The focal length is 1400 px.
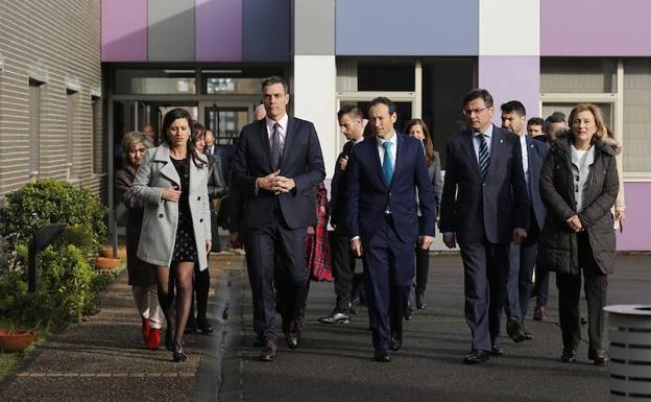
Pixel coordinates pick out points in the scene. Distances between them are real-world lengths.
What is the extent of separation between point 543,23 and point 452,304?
7.64m

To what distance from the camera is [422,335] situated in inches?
440

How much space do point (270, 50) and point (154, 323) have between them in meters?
13.1

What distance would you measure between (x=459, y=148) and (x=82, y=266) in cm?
343

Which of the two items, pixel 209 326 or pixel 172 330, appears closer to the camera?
pixel 172 330

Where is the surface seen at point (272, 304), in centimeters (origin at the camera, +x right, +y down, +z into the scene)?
(-38, 74, 1002)

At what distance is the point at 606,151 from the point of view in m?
9.58

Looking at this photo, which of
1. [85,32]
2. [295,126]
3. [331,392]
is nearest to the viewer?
[331,392]

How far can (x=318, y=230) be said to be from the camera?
11.2 metres

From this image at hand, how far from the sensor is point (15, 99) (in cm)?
1531

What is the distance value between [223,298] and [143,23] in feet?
31.4

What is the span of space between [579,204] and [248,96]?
47.5ft

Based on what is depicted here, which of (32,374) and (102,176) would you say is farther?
(102,176)

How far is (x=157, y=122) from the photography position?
24188 mm

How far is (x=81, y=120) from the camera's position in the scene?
21297mm

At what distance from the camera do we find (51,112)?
18.1 meters

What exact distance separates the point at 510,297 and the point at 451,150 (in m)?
1.45

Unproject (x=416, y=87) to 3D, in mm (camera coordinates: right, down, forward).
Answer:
(1318, -1642, 20141)

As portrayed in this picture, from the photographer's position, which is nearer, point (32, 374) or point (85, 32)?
point (32, 374)

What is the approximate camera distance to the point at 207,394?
27.9ft

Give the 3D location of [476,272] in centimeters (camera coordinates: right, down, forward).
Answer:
(106, 50, 979)

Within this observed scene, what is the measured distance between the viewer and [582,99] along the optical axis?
2039cm

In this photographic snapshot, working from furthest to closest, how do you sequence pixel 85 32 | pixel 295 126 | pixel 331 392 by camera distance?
pixel 85 32 → pixel 295 126 → pixel 331 392
